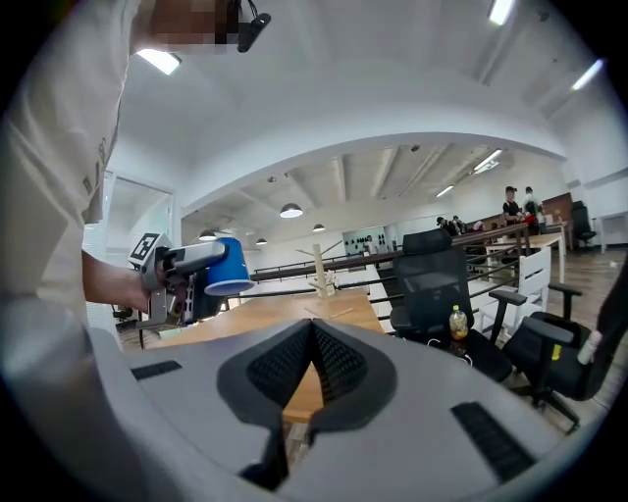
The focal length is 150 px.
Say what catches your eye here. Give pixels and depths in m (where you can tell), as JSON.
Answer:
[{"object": "mug tree", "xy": [320, 268], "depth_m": 0.419}, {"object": "bottle", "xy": [457, 323]}]

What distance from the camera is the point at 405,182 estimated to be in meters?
5.25

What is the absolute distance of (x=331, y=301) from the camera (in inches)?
36.93

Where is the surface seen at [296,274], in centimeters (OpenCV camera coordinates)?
(-17.7, 25.1, 144.1)

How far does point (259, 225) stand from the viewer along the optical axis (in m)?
7.31

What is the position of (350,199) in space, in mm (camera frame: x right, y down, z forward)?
(1790, -2446, 7003)

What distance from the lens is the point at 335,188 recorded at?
578.5cm

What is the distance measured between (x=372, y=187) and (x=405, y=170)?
1.72 m

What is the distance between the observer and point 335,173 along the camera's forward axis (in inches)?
182.46

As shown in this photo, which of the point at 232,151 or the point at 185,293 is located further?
the point at 232,151

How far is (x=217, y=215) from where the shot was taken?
5.09m

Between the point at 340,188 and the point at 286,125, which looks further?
the point at 340,188

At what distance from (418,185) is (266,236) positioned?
7.73 m

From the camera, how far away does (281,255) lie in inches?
302.45

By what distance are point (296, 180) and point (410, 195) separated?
5.76m

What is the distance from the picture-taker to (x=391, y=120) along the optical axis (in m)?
1.22

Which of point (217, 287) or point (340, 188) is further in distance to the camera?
point (340, 188)

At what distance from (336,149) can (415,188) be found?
615.8cm
